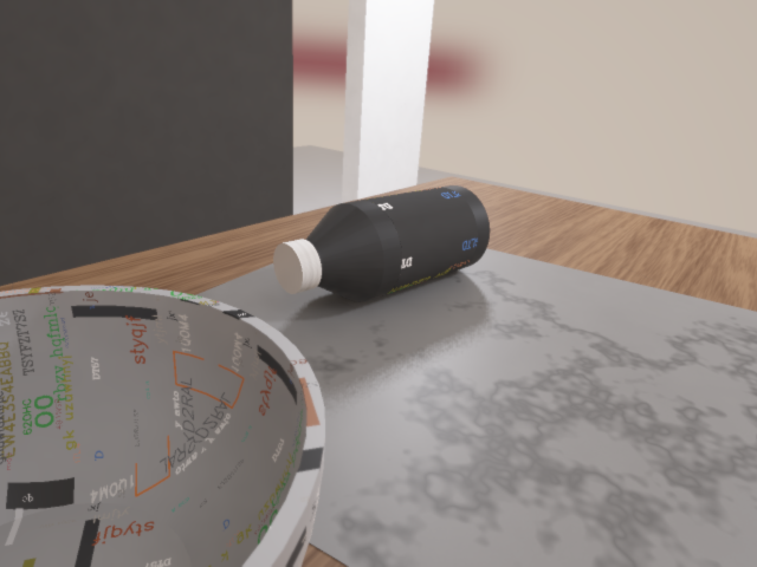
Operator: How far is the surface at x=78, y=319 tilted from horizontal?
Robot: About 84 degrees.
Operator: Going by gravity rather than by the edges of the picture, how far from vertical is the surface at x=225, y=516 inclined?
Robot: About 40 degrees.
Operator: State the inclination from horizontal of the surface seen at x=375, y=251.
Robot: About 72 degrees.
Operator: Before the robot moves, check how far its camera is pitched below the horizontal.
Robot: About 23 degrees.
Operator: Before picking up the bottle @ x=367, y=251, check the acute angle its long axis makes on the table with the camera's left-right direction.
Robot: About 43 degrees.
